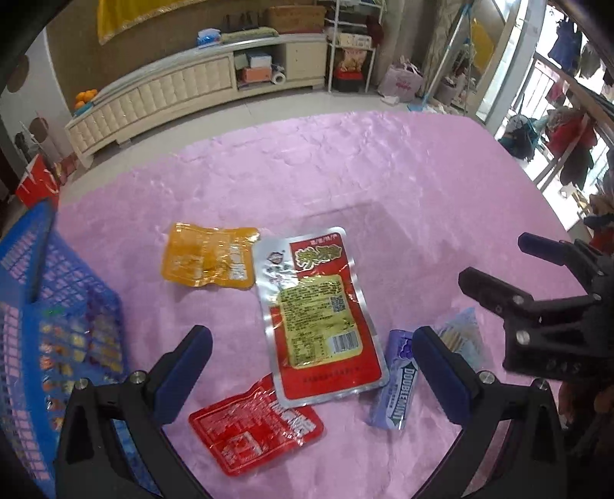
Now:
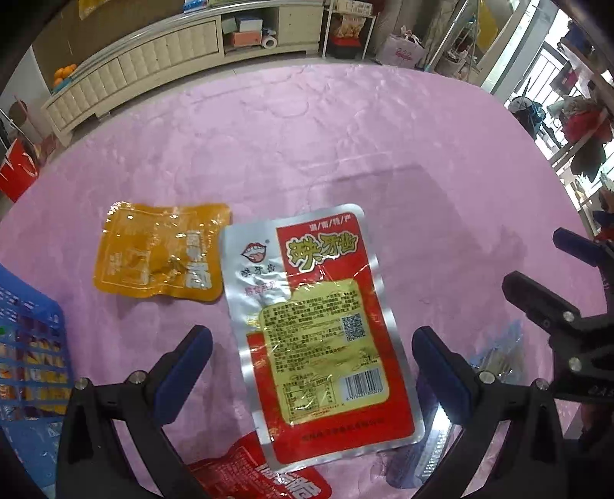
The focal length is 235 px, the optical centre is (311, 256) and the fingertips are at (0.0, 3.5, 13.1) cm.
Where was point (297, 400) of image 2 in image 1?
[301, 350]
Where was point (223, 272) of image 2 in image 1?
[255, 269]
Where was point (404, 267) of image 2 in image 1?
[373, 268]
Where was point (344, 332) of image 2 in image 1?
[331, 306]
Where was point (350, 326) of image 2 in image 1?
[336, 303]
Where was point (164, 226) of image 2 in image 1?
[213, 240]
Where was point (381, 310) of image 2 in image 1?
[356, 293]
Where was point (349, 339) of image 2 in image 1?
[335, 311]
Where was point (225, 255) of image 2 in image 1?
[256, 260]
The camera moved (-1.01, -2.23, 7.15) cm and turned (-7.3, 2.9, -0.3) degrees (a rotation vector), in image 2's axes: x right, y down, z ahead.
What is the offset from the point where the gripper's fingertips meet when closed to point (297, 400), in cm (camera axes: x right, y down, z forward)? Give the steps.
In image 1: (301, 350)
Lens distortion: too large to triangulate
Estimated depth ≈ 9.9 cm
Right of the camera ≈ -0.7 cm
Down from the camera ≈ 7.0 cm
Offset = (right, down, depth) − fingertips = (-0.7, 7.0, 9.9) − (0.0, 3.5, 13.1) = (-0.7, 3.5, -3.2) cm
Between the fingers? no
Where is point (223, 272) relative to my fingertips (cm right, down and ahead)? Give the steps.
In image 1: (255, 269)
Lens distortion: small
Without the rotation = (255, 269) rotated by (7.3, -2.9, 0.3) degrees = (242, 239)
Parallax in y = 239 − 272 = -33 px
Pixels from centre = 239 − 256 = -17 px
Depth = (focal length × move down − pixels from centre × move ahead) ÷ parallax = (235 × (-2.23) − (-17) × 7.15) ÷ (-33) = (-524.05 − (-121.55)) ÷ (-33) = -402.5 ÷ (-33) = 12.2 cm
Right of the camera ≈ -4.8 cm
Down from the camera ≈ 0.8 cm
Offset = (right, down, depth) − fingertips = (-4.8, 0.8, 12.2) − (0.0, 3.5, 13.1) = (-4.8, -2.7, -0.9) cm
Between the fingers? no
